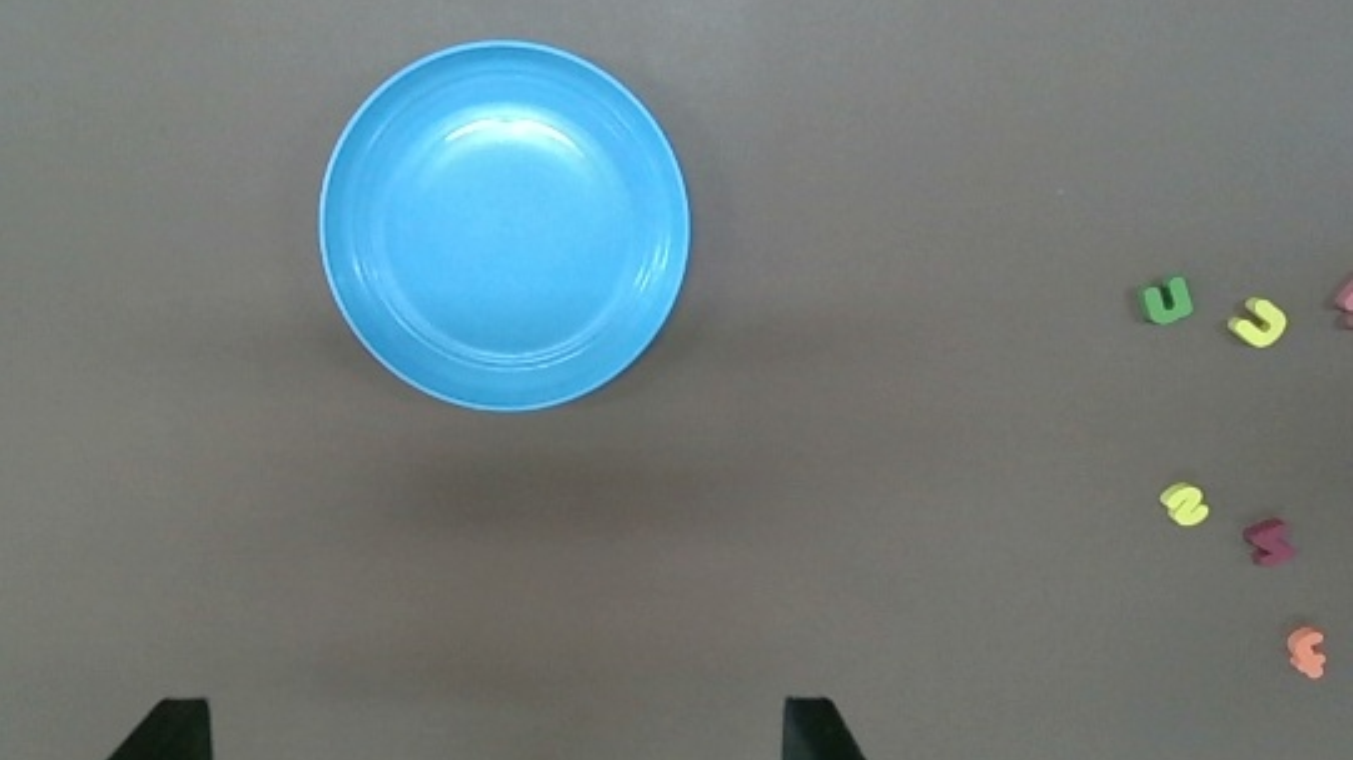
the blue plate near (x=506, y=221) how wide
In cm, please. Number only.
20
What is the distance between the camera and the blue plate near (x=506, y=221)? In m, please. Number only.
0.54
